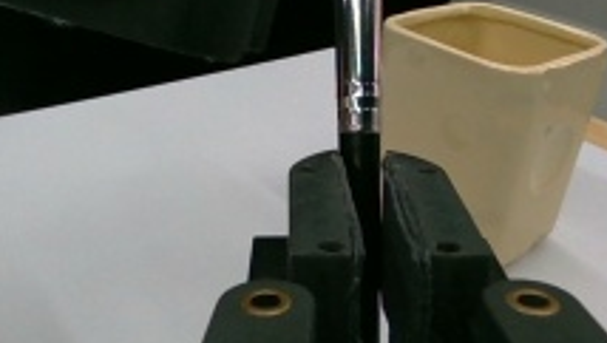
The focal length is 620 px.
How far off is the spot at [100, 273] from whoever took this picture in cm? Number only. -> 28.5
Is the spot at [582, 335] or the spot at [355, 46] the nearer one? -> spot at [582, 335]
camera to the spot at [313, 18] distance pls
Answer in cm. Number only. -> 112.8
